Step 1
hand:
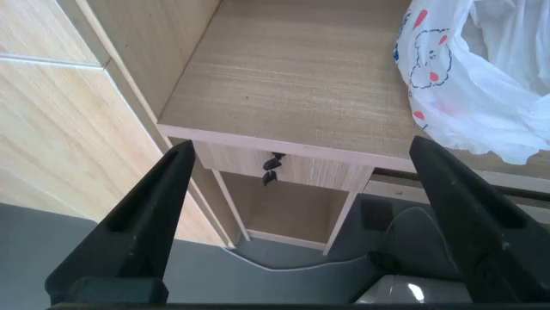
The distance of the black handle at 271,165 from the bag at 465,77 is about 26.2cm.
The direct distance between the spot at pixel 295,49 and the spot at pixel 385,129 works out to 20.7cm.
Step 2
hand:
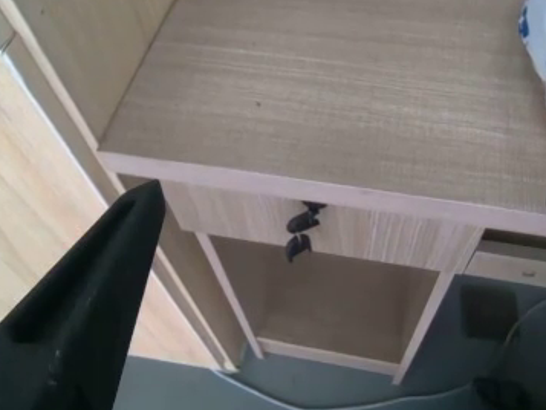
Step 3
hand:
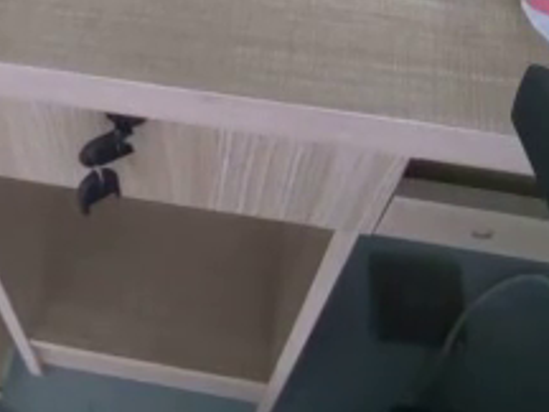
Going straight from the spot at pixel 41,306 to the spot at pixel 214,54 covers 61.0cm.
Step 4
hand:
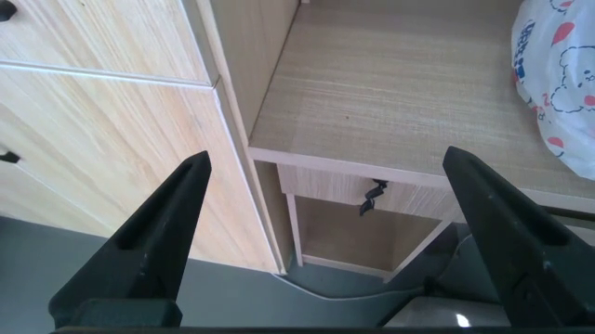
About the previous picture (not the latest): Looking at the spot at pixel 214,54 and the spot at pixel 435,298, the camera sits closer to the spot at pixel 214,54.
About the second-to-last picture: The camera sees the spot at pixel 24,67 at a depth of 36.5cm.
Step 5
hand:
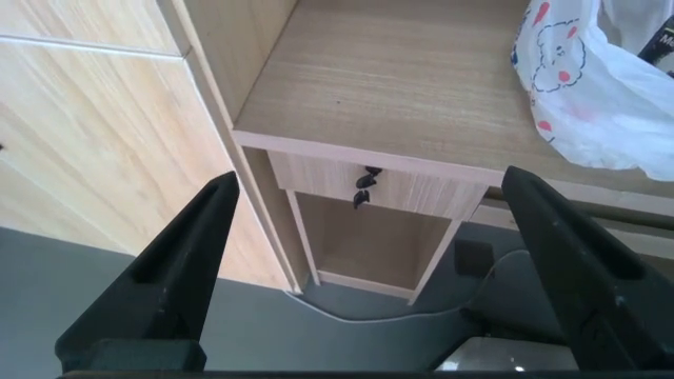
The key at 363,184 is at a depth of 43.8cm.
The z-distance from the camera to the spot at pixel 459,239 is 109.8cm.
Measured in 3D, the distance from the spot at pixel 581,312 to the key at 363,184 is 35.5cm.
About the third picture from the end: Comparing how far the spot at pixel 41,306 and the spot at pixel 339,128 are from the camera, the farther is the spot at pixel 41,306.
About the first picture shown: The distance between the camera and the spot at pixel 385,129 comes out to 38.6cm.
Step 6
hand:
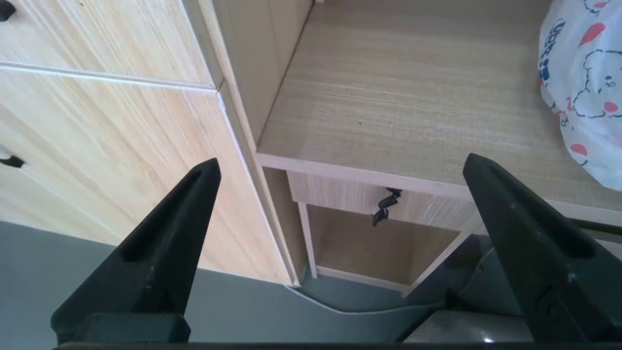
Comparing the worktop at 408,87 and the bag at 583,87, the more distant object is the worktop.
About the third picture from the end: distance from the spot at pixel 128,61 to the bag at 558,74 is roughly 43.7cm
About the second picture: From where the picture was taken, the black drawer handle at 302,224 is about 42.4cm away.
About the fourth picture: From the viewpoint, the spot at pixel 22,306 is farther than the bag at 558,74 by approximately 67.8cm.
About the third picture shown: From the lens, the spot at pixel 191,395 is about 102.7cm away.
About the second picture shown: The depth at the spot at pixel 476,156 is 38.0cm.
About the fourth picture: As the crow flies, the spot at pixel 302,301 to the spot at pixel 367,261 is 24.7cm.
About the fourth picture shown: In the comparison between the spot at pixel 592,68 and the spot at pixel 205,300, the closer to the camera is the spot at pixel 592,68.
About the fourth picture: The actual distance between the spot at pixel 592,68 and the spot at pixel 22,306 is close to 149.3cm.
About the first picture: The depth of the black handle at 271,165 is 42.8cm.
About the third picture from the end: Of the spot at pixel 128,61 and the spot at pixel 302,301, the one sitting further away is the spot at pixel 302,301.
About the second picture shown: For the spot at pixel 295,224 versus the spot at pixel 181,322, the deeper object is the spot at pixel 181,322.
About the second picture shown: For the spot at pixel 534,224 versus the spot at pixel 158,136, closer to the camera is the spot at pixel 534,224.
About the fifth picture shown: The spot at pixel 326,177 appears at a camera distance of 48.9cm.
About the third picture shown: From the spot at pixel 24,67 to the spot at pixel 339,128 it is 14.7cm.
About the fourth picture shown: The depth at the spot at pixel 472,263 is 99.2cm.
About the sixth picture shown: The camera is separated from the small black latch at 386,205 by 40.8cm.
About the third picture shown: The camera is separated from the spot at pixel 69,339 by 90.9cm.
